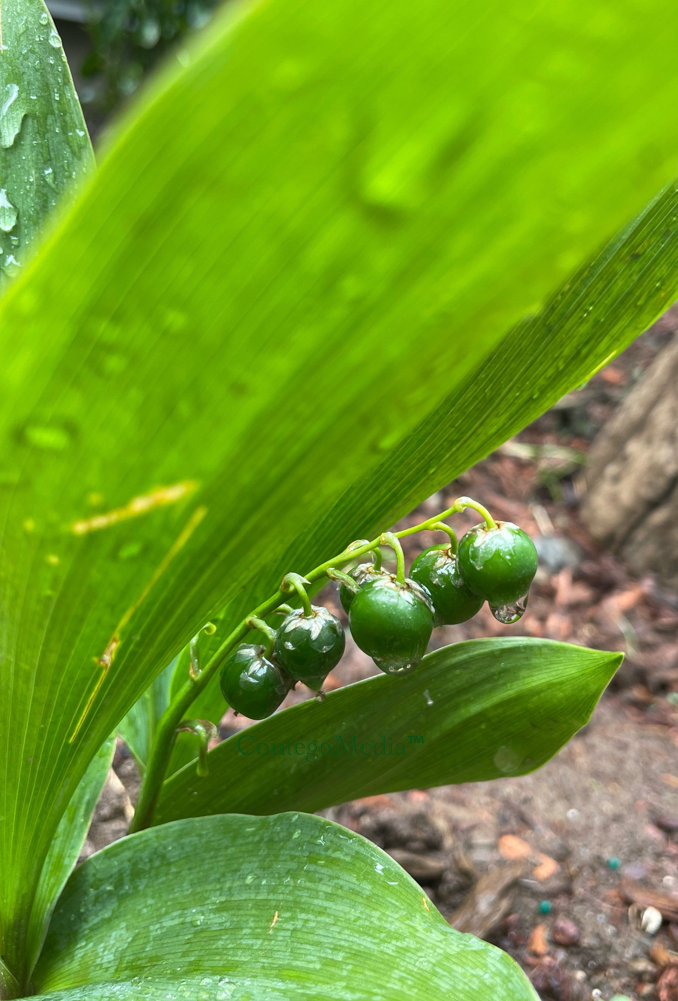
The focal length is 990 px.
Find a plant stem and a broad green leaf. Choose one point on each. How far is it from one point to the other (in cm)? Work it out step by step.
Plant stem: at (243, 630), depth ≈ 10.7 cm
Broad green leaf: at (405, 733), depth ≈ 12.4 cm
Difference across the image ≈ 2.4 cm
Depth difference = 12.4 - 10.7 = 1.7 cm
Total distance = √(difference across the image² + depth difference²) = √(2.4² + 1.7²) = 2.9 cm
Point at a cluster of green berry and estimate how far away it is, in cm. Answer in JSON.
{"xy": [383, 612], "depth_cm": 9.6}
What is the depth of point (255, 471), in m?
0.07
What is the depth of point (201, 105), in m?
0.06
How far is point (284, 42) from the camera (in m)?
0.06
